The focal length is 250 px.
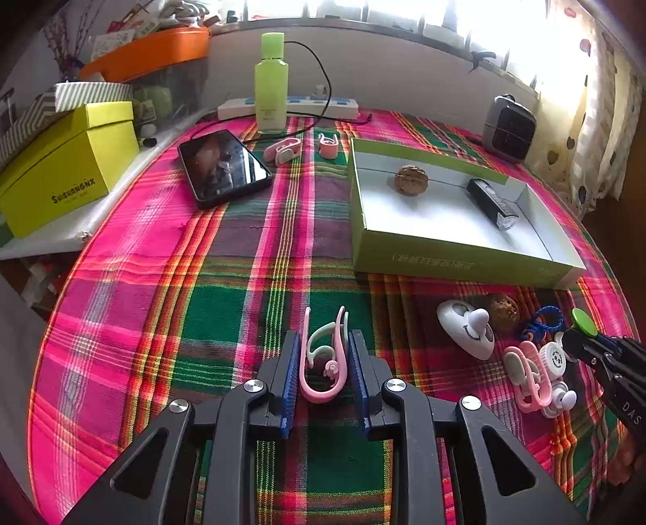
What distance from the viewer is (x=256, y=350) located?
4.93 inches

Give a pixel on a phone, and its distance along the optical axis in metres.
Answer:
(224, 168), 0.219 metres

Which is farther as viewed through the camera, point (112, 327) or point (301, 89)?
point (301, 89)

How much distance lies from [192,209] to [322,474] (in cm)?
21.7

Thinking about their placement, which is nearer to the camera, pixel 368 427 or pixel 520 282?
pixel 368 427

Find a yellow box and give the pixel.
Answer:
(65,170)

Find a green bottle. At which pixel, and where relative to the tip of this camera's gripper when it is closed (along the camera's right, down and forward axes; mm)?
[270,83], offset (-68, -284, 120)

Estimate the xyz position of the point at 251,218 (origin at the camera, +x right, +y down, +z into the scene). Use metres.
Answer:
(-0.057, -0.044, 0.188)

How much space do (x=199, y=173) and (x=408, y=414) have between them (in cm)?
25.6

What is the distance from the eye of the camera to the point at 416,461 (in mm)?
44

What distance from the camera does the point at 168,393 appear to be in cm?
10.3

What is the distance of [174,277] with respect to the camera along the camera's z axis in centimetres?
14.9

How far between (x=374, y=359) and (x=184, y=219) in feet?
0.605

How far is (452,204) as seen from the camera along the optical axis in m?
0.222

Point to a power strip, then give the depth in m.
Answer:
[319,103], 0.357 m

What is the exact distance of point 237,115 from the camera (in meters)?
0.361

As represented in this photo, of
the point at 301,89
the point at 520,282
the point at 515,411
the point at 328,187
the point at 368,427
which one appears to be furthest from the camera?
the point at 301,89

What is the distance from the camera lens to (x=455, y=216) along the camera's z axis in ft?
0.687

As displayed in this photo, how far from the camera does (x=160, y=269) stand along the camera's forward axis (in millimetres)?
152

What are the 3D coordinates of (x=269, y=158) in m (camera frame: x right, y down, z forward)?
(-0.056, -0.122, 0.238)

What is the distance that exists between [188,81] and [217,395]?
1.925 ft
